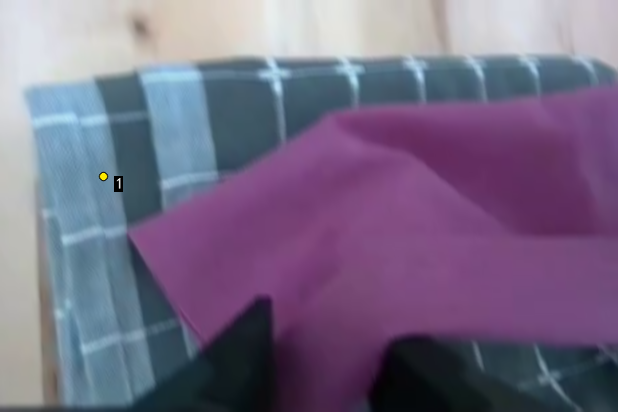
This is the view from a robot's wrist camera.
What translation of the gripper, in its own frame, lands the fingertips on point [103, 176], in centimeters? 6.5 cm left; 2.8 cm up; 3.6 cm forward
